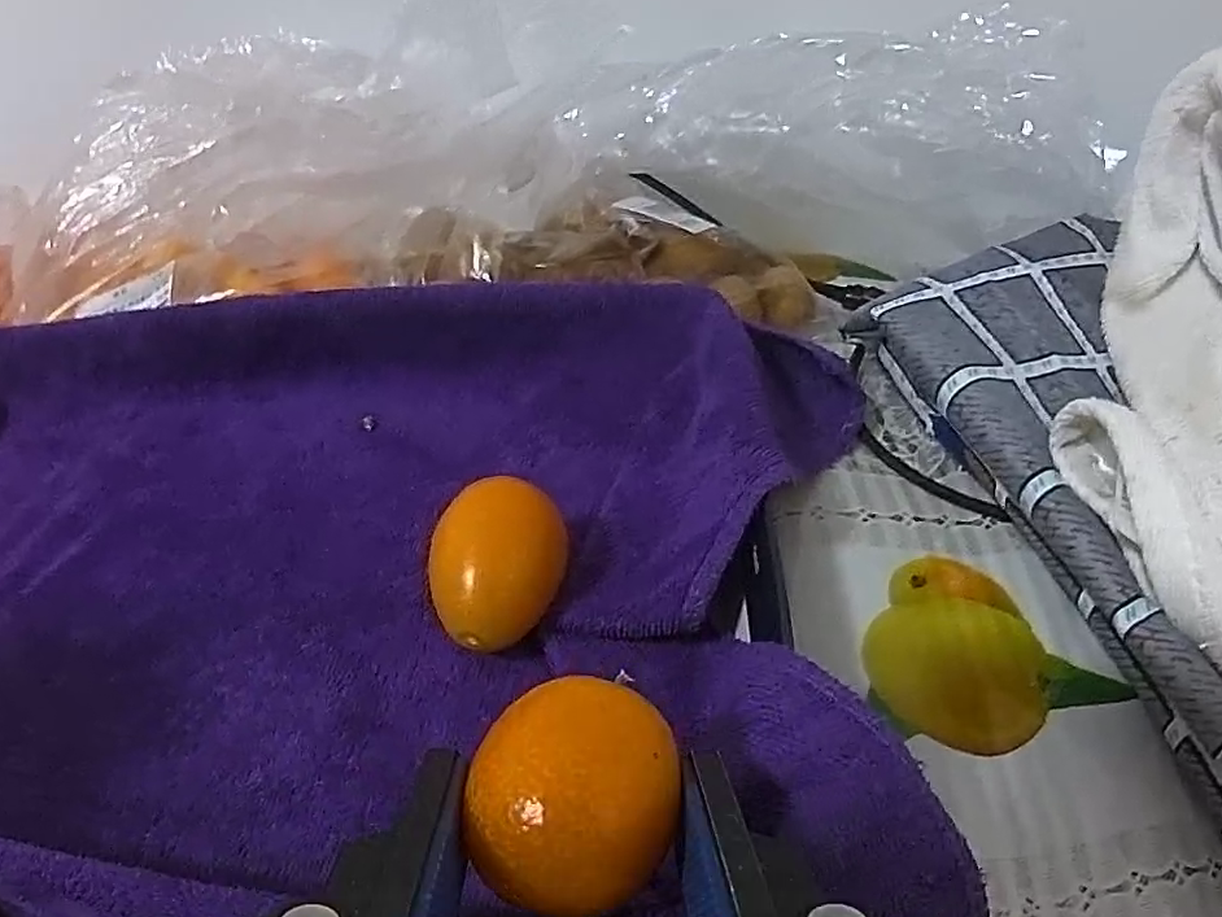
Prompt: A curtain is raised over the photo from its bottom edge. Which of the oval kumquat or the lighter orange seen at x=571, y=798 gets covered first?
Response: The lighter orange

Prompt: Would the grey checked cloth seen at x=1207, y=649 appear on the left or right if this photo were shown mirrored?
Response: Left

